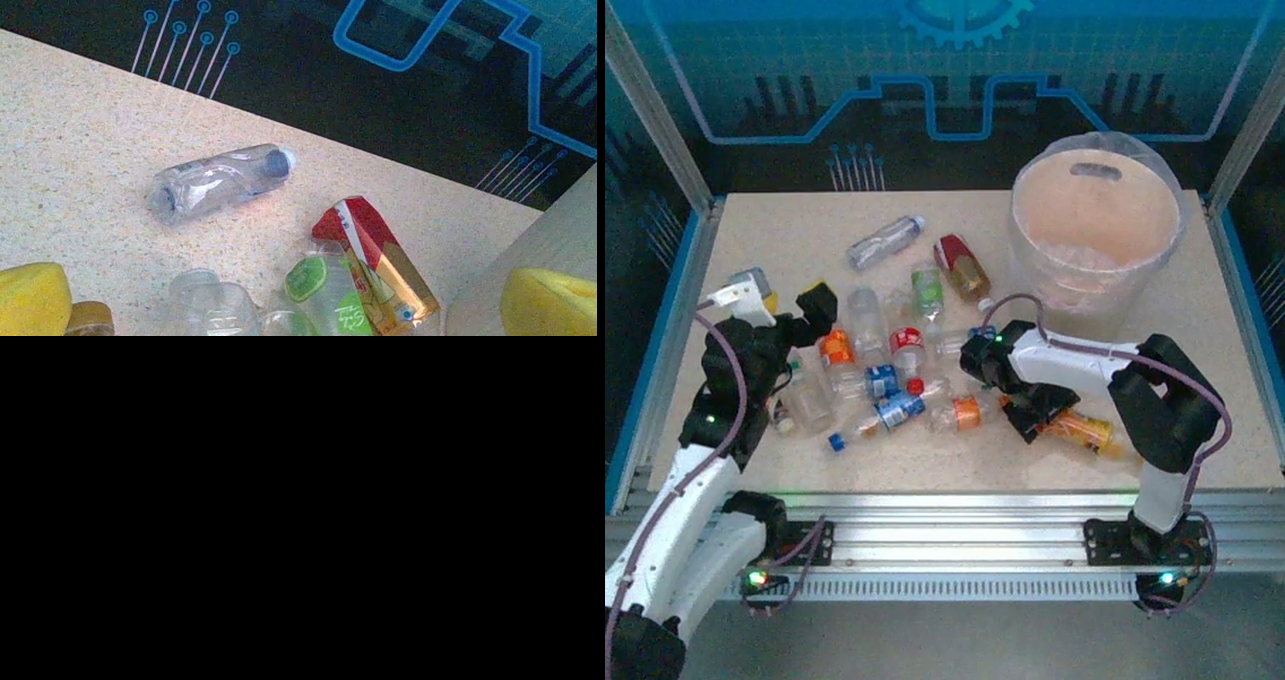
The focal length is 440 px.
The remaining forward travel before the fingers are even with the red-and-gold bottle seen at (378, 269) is 254 mm.
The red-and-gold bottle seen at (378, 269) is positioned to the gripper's right.
